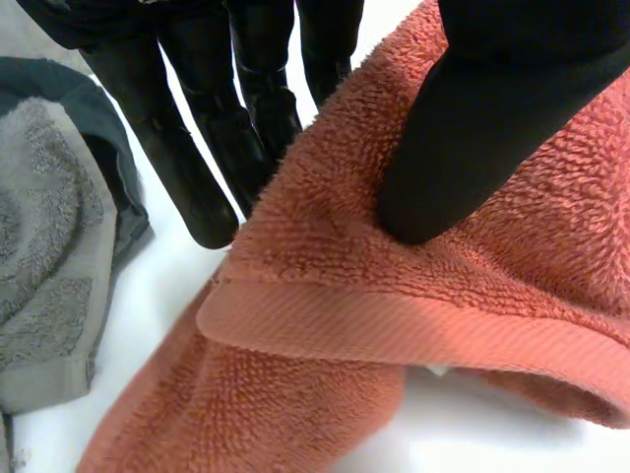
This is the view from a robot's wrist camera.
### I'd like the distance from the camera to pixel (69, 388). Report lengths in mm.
Roughly 176 mm.

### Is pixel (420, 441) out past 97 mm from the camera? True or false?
True

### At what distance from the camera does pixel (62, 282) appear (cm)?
I'd say 20.5 cm.

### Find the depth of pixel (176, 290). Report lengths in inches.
Close to 8.1 in.

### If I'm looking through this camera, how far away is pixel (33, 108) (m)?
I'd estimate 0.210 m.

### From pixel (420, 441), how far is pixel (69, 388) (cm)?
They're about 15.6 cm apart.

